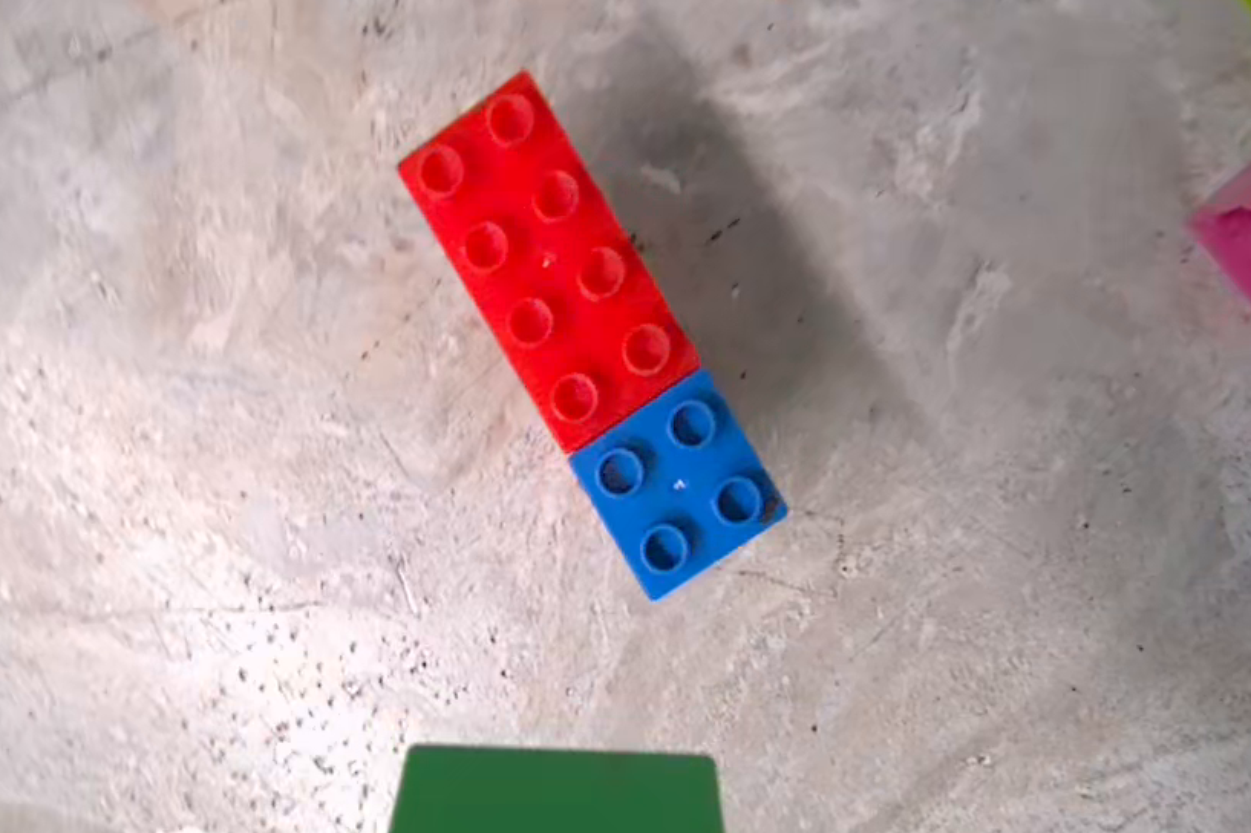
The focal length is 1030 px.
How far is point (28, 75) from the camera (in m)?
0.271
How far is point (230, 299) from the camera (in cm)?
27.0
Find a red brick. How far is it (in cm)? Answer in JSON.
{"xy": [542, 265], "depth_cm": 20.5}
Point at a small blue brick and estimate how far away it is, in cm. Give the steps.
Location: (677, 487)
Opposite edges: (634, 413), (721, 557)
Size in the image = √((721 − 634)² + (557 − 413)²) = 168 px
Physical size ≈ 3.2 cm
Distance from the camera = focal length × physical size ÷ size in the image = 1030 × 3.2 ÷ 168 = 19.6 cm
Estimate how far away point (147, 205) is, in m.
0.270
